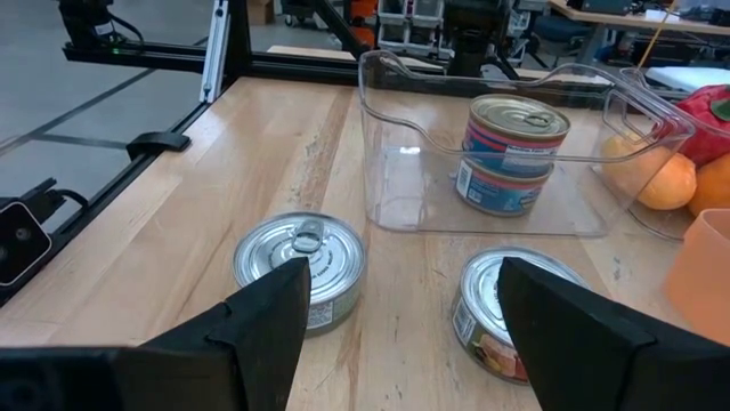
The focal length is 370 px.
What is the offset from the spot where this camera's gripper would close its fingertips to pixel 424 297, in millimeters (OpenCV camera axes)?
(35, 52, 181)

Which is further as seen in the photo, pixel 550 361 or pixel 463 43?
pixel 463 43

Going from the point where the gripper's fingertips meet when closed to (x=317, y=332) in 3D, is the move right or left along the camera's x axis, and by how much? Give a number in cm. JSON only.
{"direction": "left", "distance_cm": 4.4}

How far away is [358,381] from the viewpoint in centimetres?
23.1

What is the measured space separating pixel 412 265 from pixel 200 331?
268 millimetres

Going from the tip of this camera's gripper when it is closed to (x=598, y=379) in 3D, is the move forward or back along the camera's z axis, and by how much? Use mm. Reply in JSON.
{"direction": "back", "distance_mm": 43}

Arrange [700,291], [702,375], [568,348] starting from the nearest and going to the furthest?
1. [702,375]
2. [568,348]
3. [700,291]

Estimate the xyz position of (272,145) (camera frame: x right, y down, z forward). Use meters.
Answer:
(-0.119, -0.078, 0.466)

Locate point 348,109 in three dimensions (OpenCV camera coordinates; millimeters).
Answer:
(-28, -155, 582)

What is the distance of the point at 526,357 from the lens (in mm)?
89

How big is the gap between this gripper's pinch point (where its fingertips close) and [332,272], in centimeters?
14.9

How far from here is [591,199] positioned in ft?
1.115

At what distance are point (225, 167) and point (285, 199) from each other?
0.317 ft

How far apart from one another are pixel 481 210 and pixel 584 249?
103mm

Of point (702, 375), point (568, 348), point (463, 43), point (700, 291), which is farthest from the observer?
point (463, 43)

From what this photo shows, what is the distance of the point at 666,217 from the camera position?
1.289ft

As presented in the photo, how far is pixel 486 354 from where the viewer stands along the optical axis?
0.234 meters

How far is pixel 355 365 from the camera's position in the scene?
0.239 m

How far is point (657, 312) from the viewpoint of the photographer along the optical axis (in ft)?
0.922

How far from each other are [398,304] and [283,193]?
0.170 metres

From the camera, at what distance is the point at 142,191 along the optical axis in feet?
1.224

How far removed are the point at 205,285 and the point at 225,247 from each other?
44 mm

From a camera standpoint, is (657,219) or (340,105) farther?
(340,105)

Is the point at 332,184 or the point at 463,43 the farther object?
the point at 463,43

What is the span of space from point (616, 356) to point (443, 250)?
276 mm

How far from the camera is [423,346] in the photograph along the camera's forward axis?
253 mm

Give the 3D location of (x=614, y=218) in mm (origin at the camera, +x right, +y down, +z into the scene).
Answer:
(241, 10, 358)
